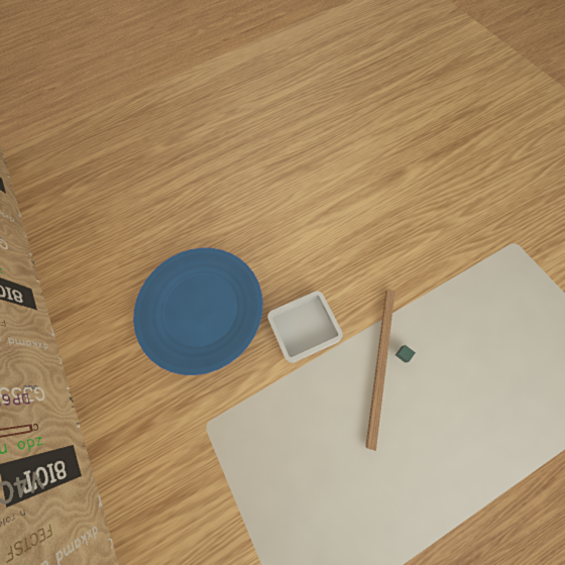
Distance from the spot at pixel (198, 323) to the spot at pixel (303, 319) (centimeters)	19.9
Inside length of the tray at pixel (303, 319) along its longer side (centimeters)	9.4
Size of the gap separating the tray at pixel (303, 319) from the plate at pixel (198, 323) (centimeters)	1.2
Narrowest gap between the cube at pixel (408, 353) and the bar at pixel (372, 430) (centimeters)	1.6
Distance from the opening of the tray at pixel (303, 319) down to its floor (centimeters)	2.1
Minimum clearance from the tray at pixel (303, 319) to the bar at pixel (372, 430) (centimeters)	6.9
